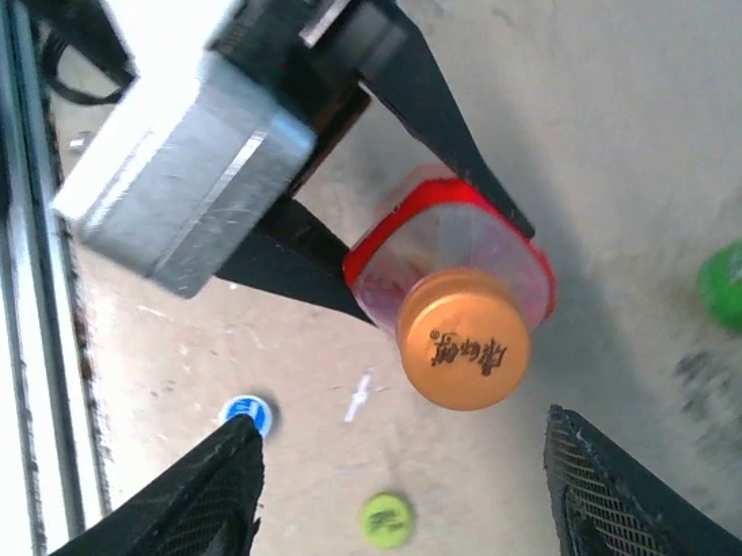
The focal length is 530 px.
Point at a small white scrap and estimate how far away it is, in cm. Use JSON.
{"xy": [358, 398], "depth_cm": 34.3}
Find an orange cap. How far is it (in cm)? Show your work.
Position in the image: (464, 339)
Edges: (440, 271), (485, 406)
Size in pixels = √((485 - 440)² + (406 - 271)²) = 142 px
Actual size ≈ 3.2 cm
Distance from the camera = focal length · actual size / size in pixels = 530 · 3.2 / 142 = 11.9 cm
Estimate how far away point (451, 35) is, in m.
0.453
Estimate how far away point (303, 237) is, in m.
0.192
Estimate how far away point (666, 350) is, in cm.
38.5
